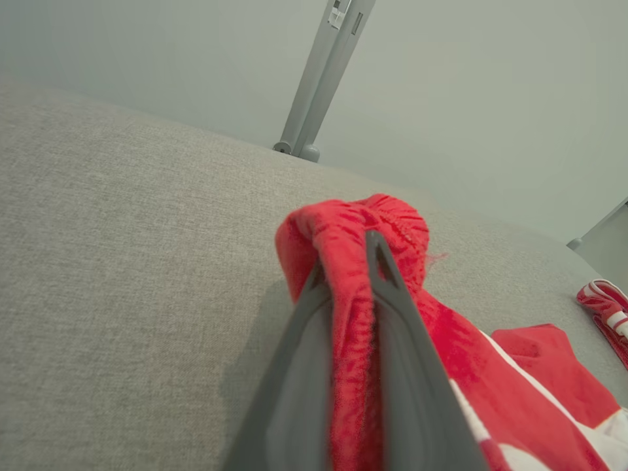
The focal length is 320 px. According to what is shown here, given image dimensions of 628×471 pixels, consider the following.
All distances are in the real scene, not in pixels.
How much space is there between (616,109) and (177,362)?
100.3cm

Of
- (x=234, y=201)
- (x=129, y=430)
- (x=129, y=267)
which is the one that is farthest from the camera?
(x=234, y=201)

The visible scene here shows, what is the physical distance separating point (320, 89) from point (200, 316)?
540 mm

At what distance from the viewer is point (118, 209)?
0.202m

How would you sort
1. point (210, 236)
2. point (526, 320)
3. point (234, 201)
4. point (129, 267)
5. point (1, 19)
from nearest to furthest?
point (129, 267)
point (210, 236)
point (234, 201)
point (526, 320)
point (1, 19)

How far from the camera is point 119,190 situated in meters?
0.214

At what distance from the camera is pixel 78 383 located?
133 mm

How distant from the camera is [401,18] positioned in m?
0.523

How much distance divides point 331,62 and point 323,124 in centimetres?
12.0

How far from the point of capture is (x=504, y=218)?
34.85 inches

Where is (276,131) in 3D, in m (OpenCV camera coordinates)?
(-0.074, -0.209, 0.636)

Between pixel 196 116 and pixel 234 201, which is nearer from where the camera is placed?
pixel 234 201

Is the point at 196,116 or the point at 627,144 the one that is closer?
the point at 196,116

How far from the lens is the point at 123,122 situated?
0.282 m

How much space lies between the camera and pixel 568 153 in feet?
2.437

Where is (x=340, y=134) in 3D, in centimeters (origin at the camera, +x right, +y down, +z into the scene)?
(5.6, -21.6, 66.6)

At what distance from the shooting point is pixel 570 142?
28.32 inches

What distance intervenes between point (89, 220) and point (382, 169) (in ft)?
2.081

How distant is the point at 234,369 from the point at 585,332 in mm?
355

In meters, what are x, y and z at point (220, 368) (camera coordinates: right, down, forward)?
(-0.044, 0.063, 0.156)

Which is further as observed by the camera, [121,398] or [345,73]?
[345,73]

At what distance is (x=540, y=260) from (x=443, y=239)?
0.186 m

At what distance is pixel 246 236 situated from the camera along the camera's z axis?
0.224 meters
